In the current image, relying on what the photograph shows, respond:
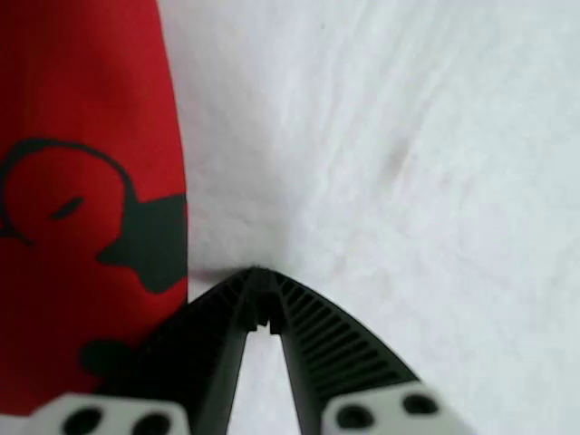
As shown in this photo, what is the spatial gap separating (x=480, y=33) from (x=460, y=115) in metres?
0.02

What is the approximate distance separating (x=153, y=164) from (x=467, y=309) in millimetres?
135

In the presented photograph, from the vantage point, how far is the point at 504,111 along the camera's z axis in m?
0.13

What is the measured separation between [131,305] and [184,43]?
7.0 cm

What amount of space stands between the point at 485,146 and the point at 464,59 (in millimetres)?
30

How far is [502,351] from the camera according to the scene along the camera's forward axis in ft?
0.59

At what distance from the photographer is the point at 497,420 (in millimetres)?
198

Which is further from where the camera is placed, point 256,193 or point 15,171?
point 256,193

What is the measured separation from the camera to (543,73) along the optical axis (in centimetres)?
12.3

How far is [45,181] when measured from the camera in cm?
9.6

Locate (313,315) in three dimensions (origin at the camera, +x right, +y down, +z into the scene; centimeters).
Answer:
(0.8, 2.6, 10.2)

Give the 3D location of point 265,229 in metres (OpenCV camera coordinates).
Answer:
(-0.005, 0.006, 0.138)

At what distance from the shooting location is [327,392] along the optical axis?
7.8 cm

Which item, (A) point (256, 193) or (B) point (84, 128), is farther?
(A) point (256, 193)

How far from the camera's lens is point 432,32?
11.7 cm

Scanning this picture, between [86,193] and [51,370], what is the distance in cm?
5.0

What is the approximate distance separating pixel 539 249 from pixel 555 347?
0.182 feet

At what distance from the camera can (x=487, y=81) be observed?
0.12 metres

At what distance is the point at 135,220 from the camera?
102 millimetres

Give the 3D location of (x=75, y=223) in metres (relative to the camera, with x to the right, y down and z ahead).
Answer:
(-0.048, 0.003, 0.098)
